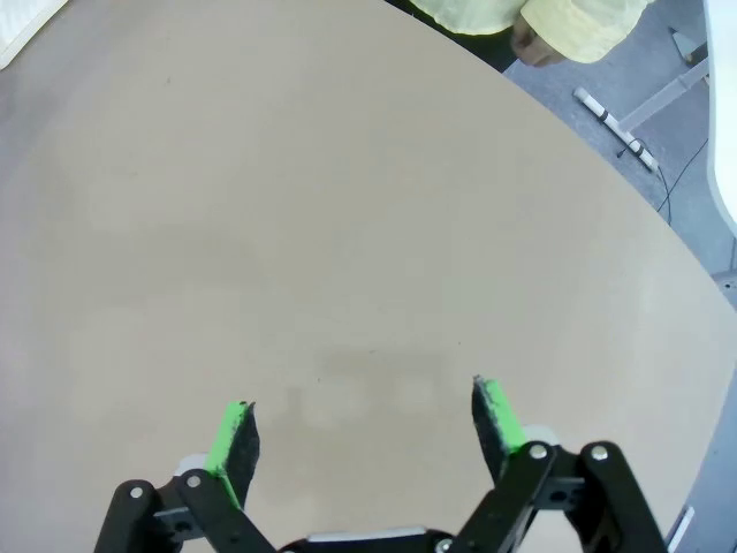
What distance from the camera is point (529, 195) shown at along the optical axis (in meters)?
0.302

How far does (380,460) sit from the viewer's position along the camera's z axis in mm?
257

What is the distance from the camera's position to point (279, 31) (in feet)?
0.945

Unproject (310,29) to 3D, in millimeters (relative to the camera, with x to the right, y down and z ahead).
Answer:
(-48, -207, 293)

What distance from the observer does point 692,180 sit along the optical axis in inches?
50.97

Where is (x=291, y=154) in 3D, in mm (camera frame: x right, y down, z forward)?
(-54, -88, 275)

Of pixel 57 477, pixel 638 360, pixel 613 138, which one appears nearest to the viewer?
pixel 57 477

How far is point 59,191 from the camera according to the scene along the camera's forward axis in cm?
24.2

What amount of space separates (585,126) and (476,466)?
133.5 centimetres

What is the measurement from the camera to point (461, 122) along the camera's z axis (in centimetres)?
30.1

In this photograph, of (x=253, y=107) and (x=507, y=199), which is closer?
(x=253, y=107)

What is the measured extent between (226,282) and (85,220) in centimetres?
11.8

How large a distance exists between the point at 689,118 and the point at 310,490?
2054 mm

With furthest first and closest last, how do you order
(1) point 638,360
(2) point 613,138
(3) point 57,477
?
(2) point 613,138
(1) point 638,360
(3) point 57,477

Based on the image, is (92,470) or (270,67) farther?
(270,67)

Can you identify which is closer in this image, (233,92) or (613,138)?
(233,92)

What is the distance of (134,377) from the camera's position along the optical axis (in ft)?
0.778

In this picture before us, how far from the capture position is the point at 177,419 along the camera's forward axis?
9.39 inches

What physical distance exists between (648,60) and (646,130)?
478 millimetres

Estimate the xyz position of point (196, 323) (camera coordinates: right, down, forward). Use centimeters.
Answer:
(-11.1, 2.6, 24.9)

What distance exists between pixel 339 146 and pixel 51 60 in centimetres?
28.5

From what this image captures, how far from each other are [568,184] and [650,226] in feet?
0.336

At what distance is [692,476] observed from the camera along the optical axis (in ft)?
0.991
